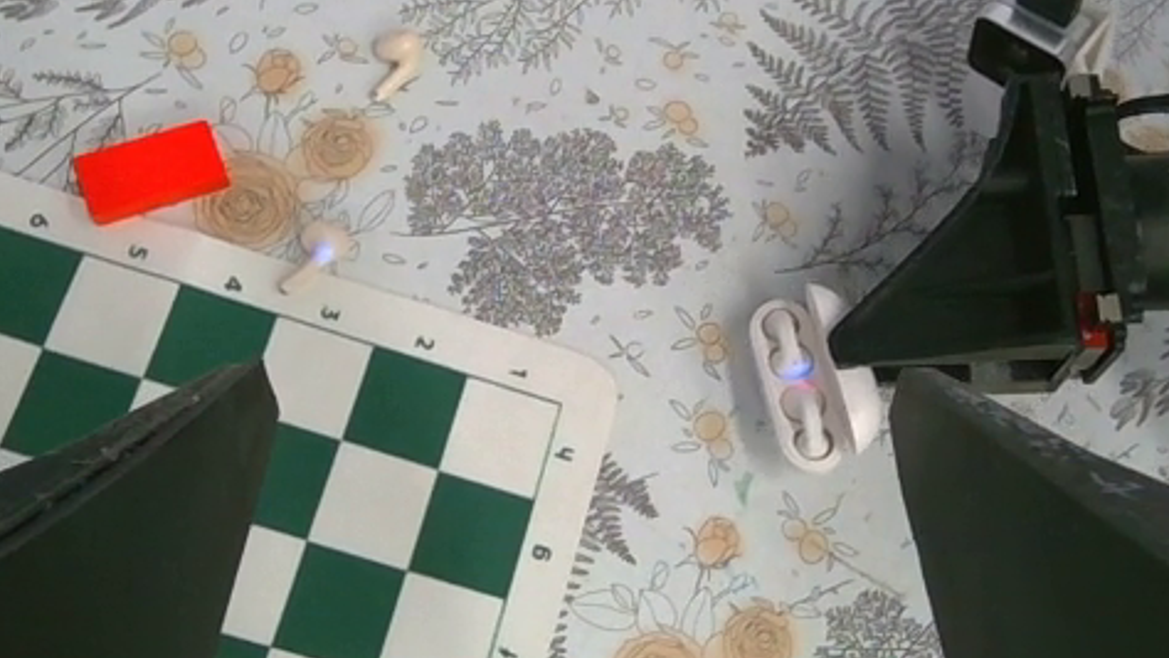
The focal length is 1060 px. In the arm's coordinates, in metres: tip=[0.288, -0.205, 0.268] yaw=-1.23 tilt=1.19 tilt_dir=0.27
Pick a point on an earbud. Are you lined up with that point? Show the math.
Earbud: pixel (321, 240)
Going straight down, the gripper lands at: (447, 513)
Gap right in the picture ≈ -0.053 m
Gap up in the picture ≈ 0.097 m
Picture right, in the arm's axes = (cos(yaw), sin(yaw)) = (cos(-1.23), sin(-1.23)) = (0.334, -0.942)
Picture up, in the arm's axes = (-sin(yaw), cos(yaw)) = (0.942, 0.334)
Move = gap right × picture right + gap up × picture up = -0.053 × (0.334, -0.942) + 0.097 × (0.942, 0.334) = (0.074, 0.082) m
Goal = tip + move = (0.288, -0.205) + (0.074, 0.082) = (0.362, -0.123) m
Distance to move = √(0.074² + 0.082²) = 0.110 m
Lined up (within 0.02 m)? 0.110 ≥ 0.02, so no
